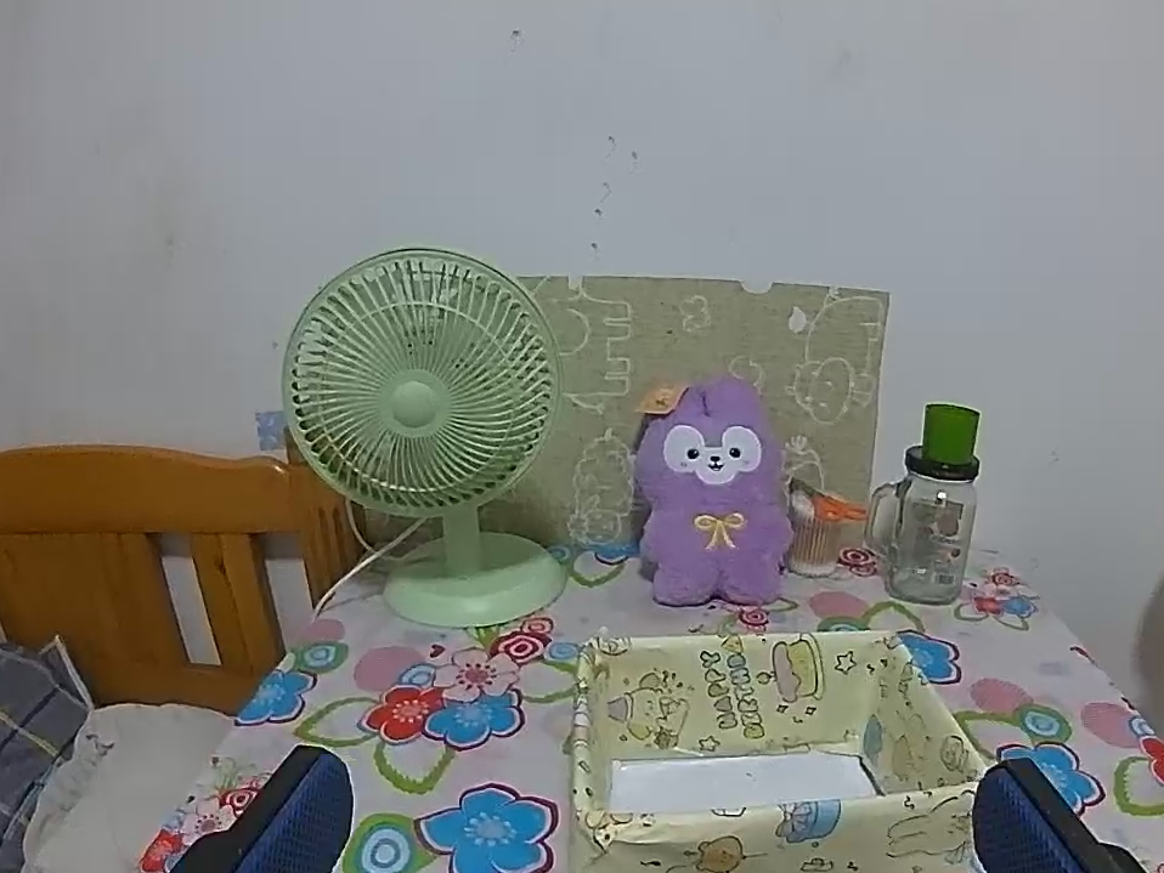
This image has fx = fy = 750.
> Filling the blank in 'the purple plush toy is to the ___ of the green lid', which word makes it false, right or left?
Right.
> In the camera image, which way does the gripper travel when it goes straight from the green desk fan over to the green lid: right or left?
Right.
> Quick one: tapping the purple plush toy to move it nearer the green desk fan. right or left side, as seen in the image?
Right.
